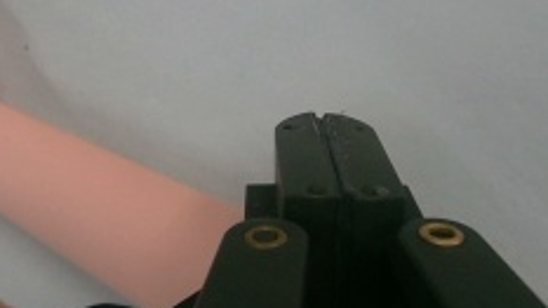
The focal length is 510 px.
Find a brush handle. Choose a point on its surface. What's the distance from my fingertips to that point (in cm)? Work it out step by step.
Where the fingertips would meet: pixel (324, 198), depth ≈ 11.2 cm
Brush handle: pixel (137, 226), depth ≈ 10.1 cm
Ahead = object depth - fingertip depth = 10.1 - 11.2 = -1.1 cm
Right of the fingertips ≈ -3.8 cm
Down from the fingertips ≈ 0.5 cm
Straight-line distance = √(ahead² + right² + down²) = √((-1.1)² + (-3.8)² + 0.5²) = 4.0 cm
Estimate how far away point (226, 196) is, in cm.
13.0
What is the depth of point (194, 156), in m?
0.133
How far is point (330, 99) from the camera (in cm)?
13.7
